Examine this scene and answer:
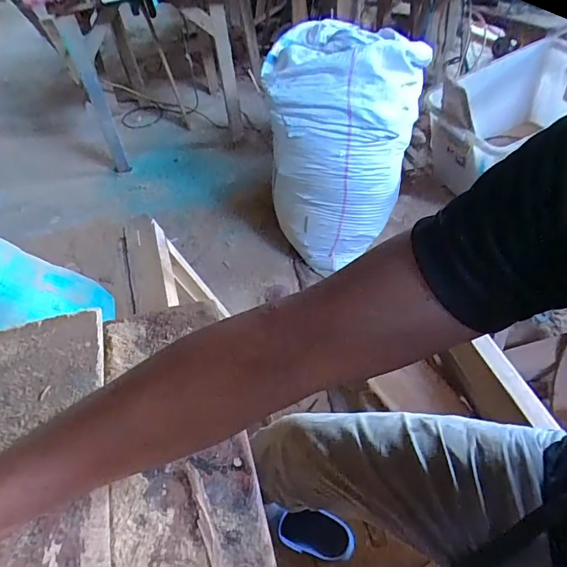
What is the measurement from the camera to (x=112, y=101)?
2390mm

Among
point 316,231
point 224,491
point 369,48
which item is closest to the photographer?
point 224,491

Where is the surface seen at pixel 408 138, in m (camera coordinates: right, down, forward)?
(0.385, -0.446, 1.405)

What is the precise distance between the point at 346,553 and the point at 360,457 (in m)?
0.459

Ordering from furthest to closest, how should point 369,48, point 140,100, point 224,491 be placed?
point 140,100
point 369,48
point 224,491

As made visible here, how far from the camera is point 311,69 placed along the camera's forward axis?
4.086ft

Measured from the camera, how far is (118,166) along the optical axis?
2.092m

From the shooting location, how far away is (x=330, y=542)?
0.947 m

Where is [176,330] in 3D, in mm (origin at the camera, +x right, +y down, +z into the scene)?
(-118, 52, 503)

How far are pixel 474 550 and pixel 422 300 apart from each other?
1.281 ft

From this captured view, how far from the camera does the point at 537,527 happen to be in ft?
1.533

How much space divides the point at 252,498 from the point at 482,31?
6.581 feet

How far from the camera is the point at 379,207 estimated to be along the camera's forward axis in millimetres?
1517

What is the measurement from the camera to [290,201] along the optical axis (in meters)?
1.516

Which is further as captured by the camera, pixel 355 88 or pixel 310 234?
pixel 310 234

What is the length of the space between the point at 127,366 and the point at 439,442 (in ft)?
1.315

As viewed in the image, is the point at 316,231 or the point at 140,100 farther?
the point at 140,100

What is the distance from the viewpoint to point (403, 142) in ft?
4.575

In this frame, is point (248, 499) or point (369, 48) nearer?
point (248, 499)

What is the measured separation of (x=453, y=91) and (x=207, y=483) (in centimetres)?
133.0

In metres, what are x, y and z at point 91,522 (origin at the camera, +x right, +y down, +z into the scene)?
(-0.150, 0.187, 0.357)

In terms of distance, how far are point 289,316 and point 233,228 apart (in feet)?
4.951

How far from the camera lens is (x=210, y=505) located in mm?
374
